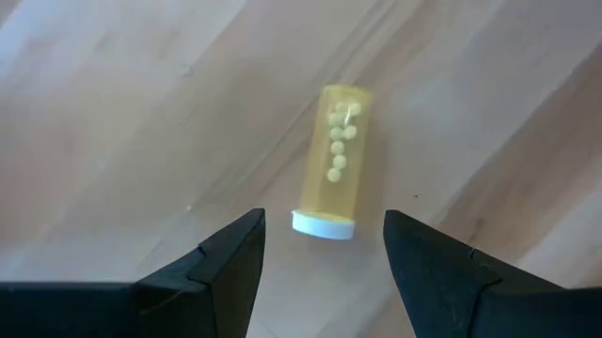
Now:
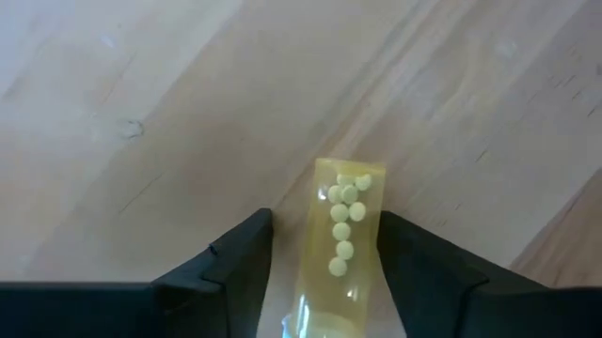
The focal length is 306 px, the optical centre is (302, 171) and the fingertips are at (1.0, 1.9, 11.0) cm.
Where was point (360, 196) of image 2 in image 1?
[353, 121]
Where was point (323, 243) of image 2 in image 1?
[323, 157]
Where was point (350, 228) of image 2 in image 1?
[344, 145]
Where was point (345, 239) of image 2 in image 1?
[340, 154]
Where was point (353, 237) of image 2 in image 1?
[346, 151]
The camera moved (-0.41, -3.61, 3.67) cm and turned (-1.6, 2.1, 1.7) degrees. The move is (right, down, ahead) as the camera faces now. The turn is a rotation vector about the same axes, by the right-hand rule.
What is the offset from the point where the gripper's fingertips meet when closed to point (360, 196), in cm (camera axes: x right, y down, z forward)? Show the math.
Match in image 1: (353, 121)
Lens distortion: small
Corrected for the turn = (353, 121) rotated by (1.6, -2.1, -1.7) degrees = (340, 111)
Shift in y = 111 - 196 = -85 px
Pixels from centre = 111 - 171 = -60 px
Depth = (focal length · move down - pixels from centre · move ahead) / shift = (306 · (-3.61) - (-60) · 3.67) / (-85) = (-1104.66 - (-220.2)) / (-85) = -884.46 / (-85) = 10.4 cm
Right of the camera = (x - centre x) · depth / focal length = (360 - 302) · 10.4 / 306 = 2.0 cm
Down from the camera = (y - centre y) · depth / focal length = (196 - 171) · 10.4 / 306 = 0.8 cm
From the fingertips = (right, down, depth) - fingertips = (2.0, 0.8, 10.4) - (1.0, 1.9, 11.0) = (1.0, -1.1, -0.6) cm
Is that point where the fingertips would close? maybe
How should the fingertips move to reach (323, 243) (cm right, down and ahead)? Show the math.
Match in image 1: (323, 157)
Lens distortion: small
Corrected for the turn = (323, 157) rotated by (1.6, -2.1, -1.7) degrees = (311, 148)
Shift in y = 148 - 243 = -95 px
Pixels from centre = 148 - 171 = -23 px
Depth = (focal length · move down - pixels from centre · move ahead) / shift = (306 · (-3.61) - (-23) · 3.67) / (-95) = (-1104.66 - (-84.41)) / (-95) = -1020.25 / (-95) = 10.7 cm
Right of the camera = (x - centre x) · depth / focal length = (323 - 302) · 10.7 / 306 = 0.7 cm
Down from the camera = (y - centre y) · depth / focal length = (243 - 171) · 10.7 / 306 = 2.5 cm
From the fingertips = (right, down, depth) - fingertips = (0.7, 2.5, 10.7) - (1.0, 1.9, 11.0) = (-0.3, 0.6, -0.3) cm
Is that point where the fingertips would close? yes
